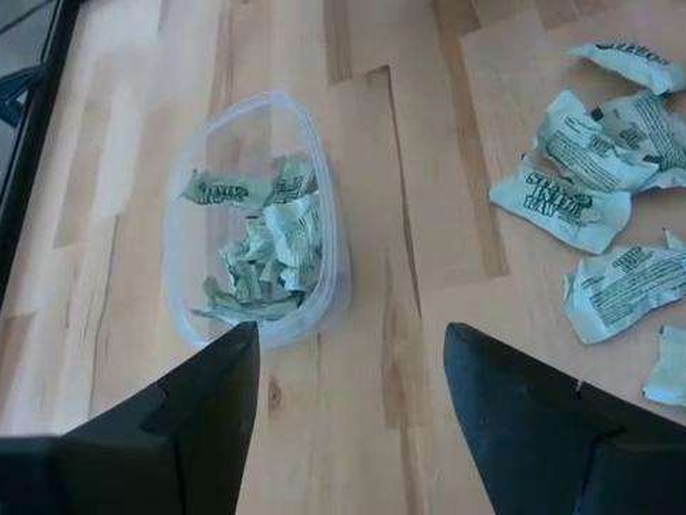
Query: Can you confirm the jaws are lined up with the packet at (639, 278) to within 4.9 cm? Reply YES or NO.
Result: NO
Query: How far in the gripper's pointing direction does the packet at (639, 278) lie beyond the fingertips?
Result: 7.2 cm
